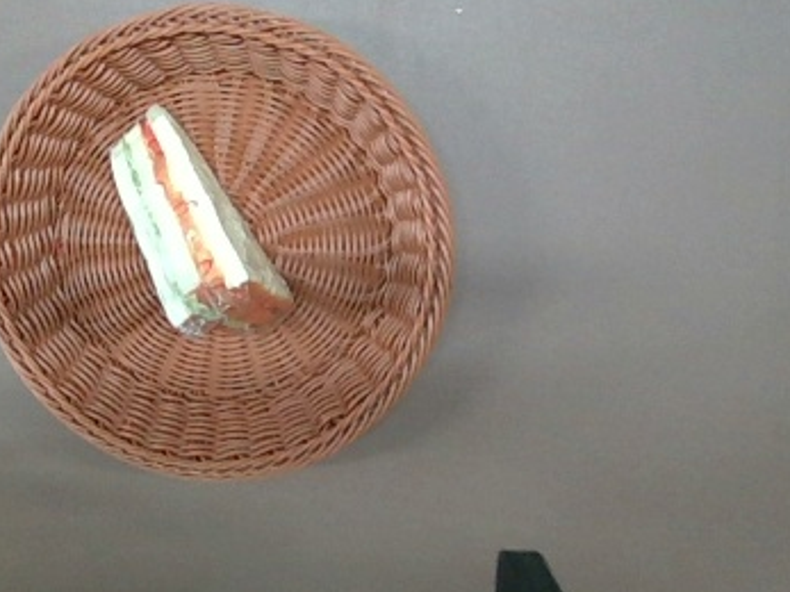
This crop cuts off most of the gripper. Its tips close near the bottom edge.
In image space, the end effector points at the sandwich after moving up.
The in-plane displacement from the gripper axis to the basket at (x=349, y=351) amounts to 4 centimeters right and 6 centimeters down.
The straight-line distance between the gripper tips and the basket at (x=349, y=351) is 42 centimeters.
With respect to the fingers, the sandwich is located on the left.
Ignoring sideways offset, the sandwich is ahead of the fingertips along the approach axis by 34 centimeters.
